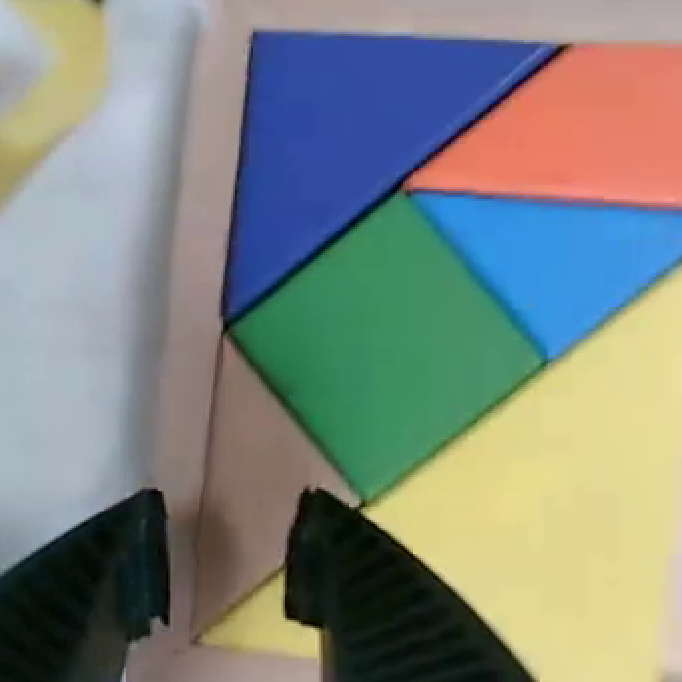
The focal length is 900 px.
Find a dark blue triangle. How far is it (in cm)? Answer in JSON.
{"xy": [349, 106], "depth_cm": 16.1}
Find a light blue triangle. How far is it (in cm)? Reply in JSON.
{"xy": [569, 256], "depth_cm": 15.6}
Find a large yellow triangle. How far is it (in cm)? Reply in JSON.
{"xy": [549, 517], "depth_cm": 15.6}
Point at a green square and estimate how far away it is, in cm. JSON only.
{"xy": [389, 343], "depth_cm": 15.9}
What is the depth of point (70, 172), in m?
0.181
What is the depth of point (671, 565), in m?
0.155
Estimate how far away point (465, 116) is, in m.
0.158
